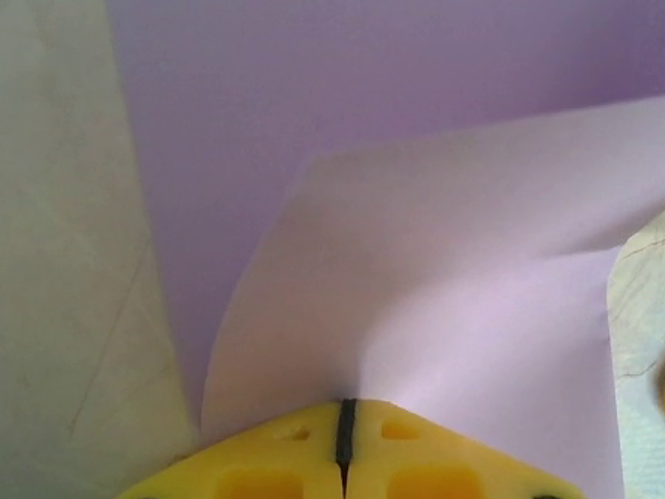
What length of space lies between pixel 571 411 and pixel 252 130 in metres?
0.114

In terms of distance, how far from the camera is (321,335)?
91mm

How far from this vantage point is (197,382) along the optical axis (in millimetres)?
79

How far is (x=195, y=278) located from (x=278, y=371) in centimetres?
2.2

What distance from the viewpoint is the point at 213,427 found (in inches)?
3.28

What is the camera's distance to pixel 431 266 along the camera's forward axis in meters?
0.101

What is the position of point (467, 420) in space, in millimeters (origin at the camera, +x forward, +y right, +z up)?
(120, 27, -34)

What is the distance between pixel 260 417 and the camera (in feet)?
0.287

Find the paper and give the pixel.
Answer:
(361, 89)

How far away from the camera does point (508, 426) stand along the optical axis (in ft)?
0.428

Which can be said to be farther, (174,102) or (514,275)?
(514,275)

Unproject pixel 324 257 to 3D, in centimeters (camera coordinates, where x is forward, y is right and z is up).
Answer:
(8.7, -0.1, -0.1)

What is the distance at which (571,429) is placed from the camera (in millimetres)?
149

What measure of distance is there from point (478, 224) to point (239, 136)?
0.051 metres

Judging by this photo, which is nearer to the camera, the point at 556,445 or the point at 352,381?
the point at 352,381

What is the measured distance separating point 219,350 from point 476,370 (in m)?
0.059

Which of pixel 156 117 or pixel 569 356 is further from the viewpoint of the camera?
pixel 569 356

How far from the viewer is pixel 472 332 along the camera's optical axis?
0.373ft
